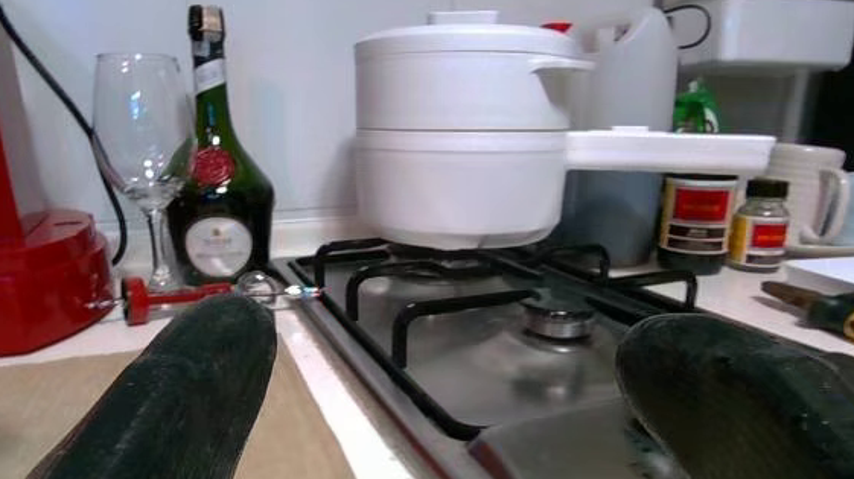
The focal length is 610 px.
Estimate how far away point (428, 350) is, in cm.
36.6
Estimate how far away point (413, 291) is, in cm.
48.3
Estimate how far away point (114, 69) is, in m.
0.443
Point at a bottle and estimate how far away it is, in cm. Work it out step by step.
Location: (758, 234)
Endpoints: (732, 221), (786, 228)
Apparent span = √((786 − 732)² + (228 − 221)²) = 54 px
Physical span ≈ 5.1 cm
Depth = focal length × physical span / apparent span = 610 × 5.1 / 54 = 57.6 cm
